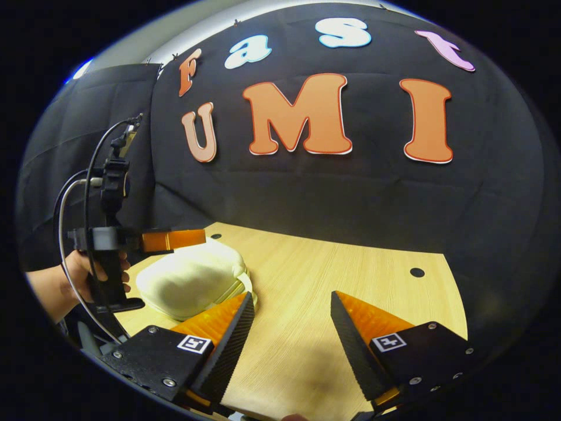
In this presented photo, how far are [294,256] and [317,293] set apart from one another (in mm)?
210

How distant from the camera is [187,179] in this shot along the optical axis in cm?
95.3

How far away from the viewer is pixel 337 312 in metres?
0.128

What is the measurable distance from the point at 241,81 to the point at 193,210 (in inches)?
33.04

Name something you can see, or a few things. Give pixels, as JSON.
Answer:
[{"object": "suitcase", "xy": [190, 279]}]

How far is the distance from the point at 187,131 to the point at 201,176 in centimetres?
28.7

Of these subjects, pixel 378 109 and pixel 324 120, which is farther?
pixel 324 120

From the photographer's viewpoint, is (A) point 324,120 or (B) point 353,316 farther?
(A) point 324,120

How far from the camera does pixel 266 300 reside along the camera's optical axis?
450 mm

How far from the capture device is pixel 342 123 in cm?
47.8

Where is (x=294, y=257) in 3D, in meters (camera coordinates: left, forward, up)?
(-0.048, 0.644, -0.189)

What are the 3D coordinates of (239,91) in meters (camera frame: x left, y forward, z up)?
(0.163, 0.566, 0.514)

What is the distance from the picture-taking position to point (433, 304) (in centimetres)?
31.0

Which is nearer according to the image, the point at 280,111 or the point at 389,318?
the point at 389,318

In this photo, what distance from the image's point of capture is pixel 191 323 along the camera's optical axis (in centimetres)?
9.4

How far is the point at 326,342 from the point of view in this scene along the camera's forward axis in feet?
0.975

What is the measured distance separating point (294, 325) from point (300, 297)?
106 millimetres

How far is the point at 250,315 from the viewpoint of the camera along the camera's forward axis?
0.450 feet
